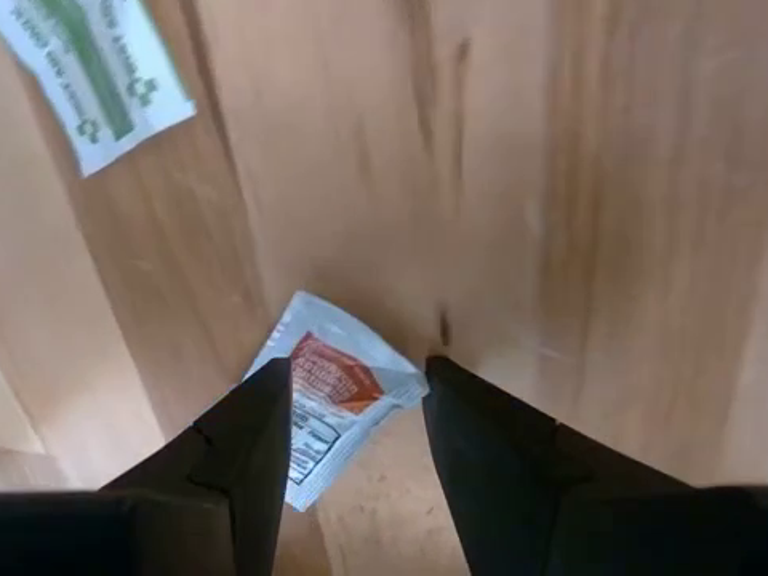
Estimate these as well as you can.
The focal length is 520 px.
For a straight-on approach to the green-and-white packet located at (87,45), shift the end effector fifty-three millimetres to the left and sixty-five millimetres up.
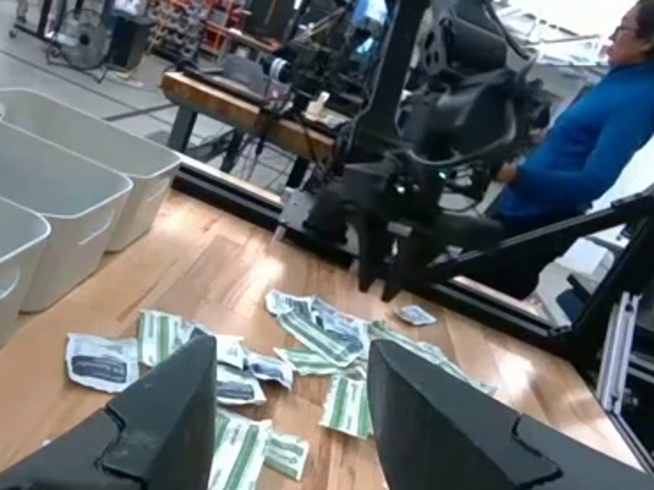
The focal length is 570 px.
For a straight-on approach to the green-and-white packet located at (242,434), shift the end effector thirteen millimetres to the left and one hundred sixty-two millimetres down.
